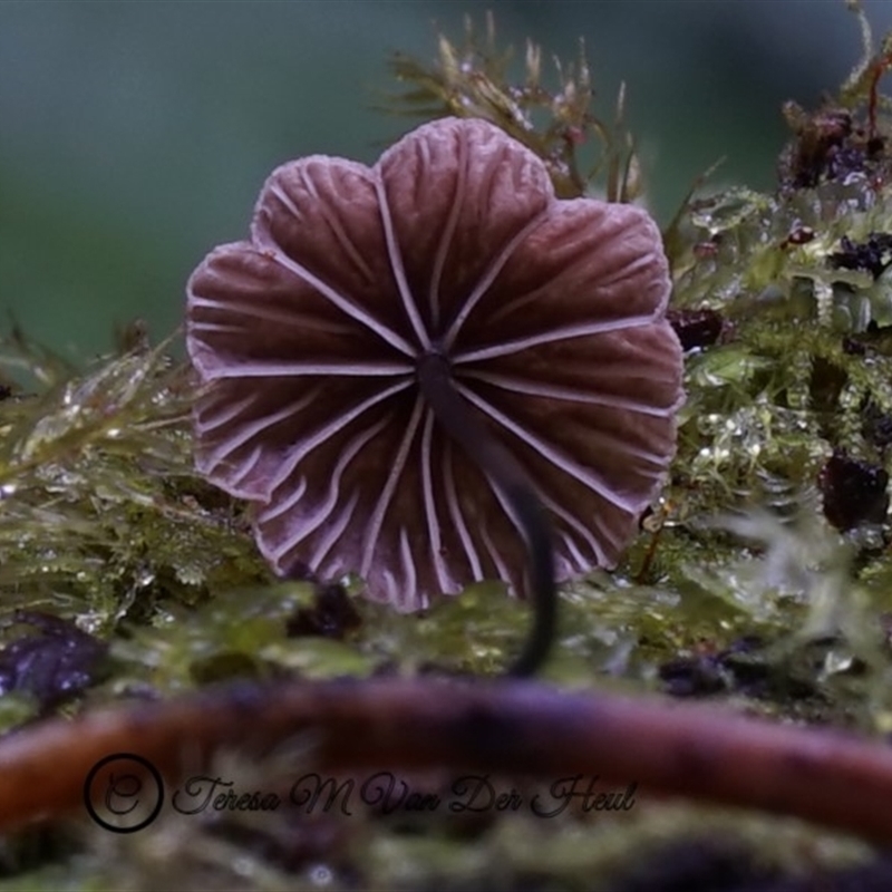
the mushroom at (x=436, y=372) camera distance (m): 0.039
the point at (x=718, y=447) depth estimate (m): 0.041
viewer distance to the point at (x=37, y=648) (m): 0.030
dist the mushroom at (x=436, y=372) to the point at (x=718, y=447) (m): 0.007
